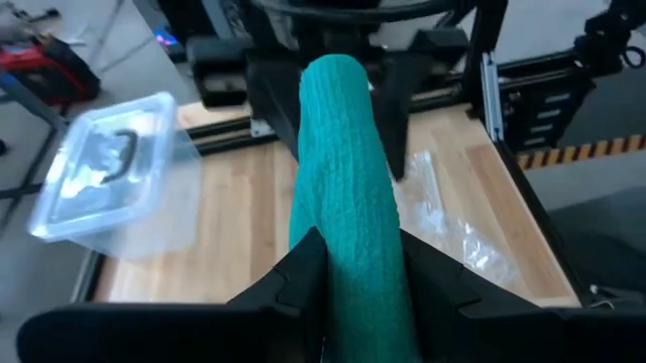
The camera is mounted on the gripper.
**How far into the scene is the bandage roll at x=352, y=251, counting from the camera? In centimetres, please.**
8.7 cm

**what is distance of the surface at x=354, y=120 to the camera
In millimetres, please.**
109 mm

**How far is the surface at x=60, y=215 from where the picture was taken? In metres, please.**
0.459 m

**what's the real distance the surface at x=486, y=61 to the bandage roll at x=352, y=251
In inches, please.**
23.8 in

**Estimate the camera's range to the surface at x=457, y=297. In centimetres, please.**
6.1 cm

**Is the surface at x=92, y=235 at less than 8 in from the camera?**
no

